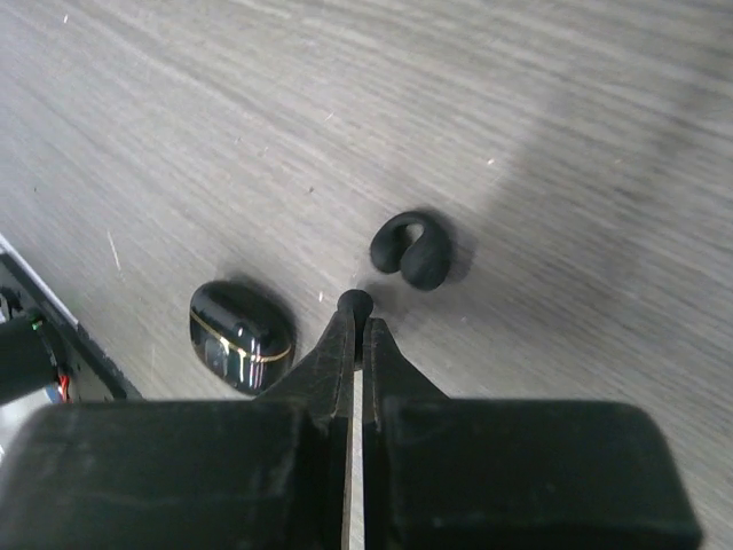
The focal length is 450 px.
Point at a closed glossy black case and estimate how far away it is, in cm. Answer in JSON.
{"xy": [242, 322], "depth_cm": 18.1}
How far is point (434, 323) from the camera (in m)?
0.149
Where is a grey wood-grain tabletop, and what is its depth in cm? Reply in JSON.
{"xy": [573, 115], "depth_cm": 10.7}
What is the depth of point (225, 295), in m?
0.189
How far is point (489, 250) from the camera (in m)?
0.130
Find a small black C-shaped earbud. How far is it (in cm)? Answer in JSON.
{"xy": [412, 252], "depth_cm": 13.0}
